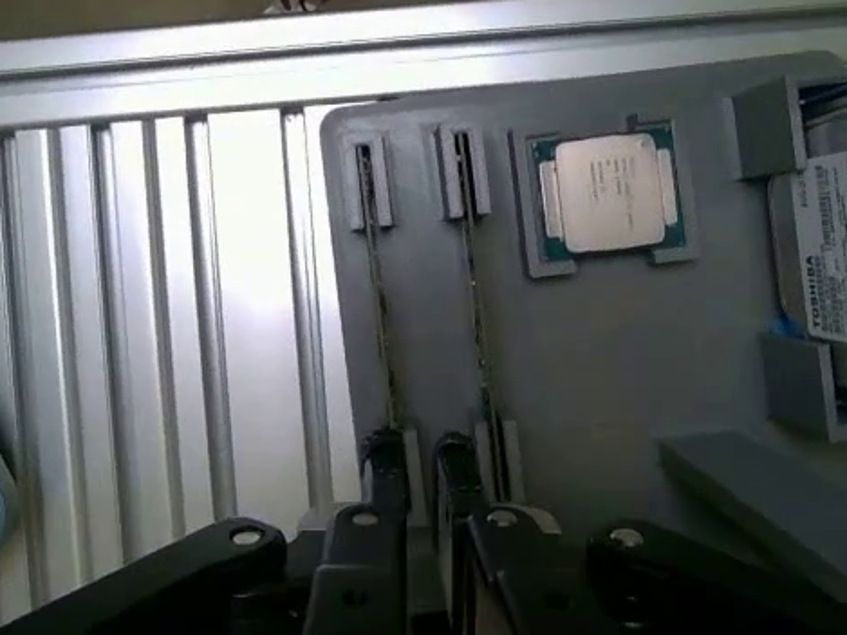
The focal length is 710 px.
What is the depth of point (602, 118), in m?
0.27
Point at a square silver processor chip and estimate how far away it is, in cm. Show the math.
Pixel: (609, 197)
Edge pixels: (545, 201), (660, 187)
Size in the image = sqrt((660 - 545)^2 + (201 - 187)^2) = 116 px
Physical size ≈ 4.3 cm
Distance from the camera = focal length * physical size / size in the image = 710 * 4.3 / 116 = 26.3 cm
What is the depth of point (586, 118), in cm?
27.4
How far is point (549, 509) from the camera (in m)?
0.27
